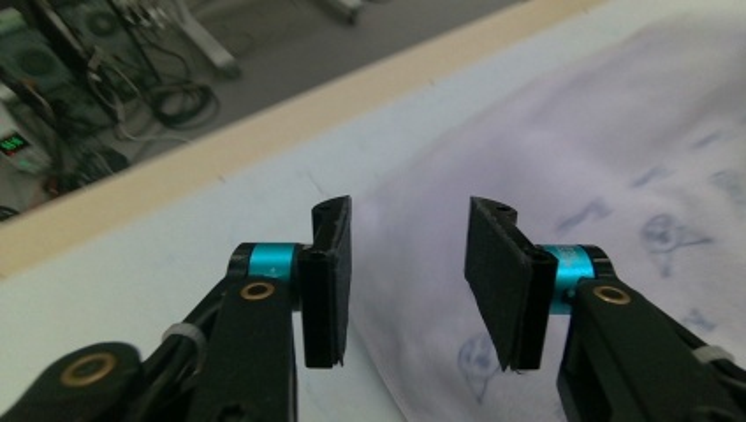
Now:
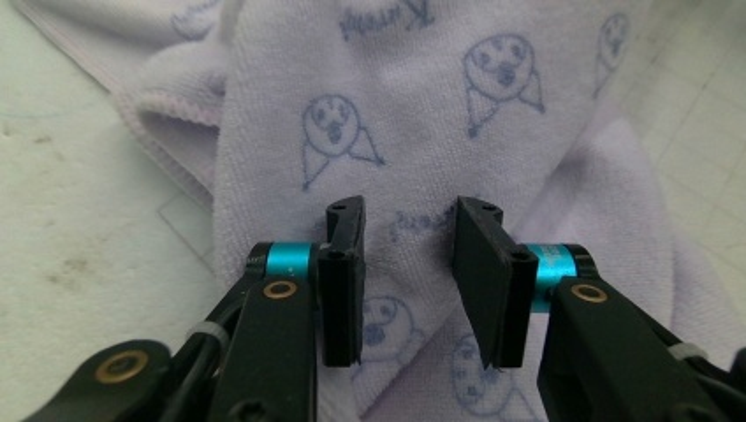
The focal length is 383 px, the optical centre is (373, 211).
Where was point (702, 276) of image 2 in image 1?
out of view
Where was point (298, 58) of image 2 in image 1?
out of view
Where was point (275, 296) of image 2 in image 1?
on the gripper
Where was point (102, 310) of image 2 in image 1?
out of view
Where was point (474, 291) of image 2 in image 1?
on the gripper
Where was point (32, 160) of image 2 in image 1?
out of view
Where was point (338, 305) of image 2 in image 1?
on the gripper
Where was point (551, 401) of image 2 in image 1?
on the gripper
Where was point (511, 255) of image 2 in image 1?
on the gripper
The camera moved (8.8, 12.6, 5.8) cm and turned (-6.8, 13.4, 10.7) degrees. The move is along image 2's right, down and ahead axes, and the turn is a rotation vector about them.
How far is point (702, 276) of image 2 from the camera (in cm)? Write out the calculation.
Match in image 1: out of view, so can't triangulate
Depth by eye ≈ 12.5 cm
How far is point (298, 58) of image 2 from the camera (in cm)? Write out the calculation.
Match in image 1: out of view, so can't triangulate
Depth by eye ≈ 9.5 cm
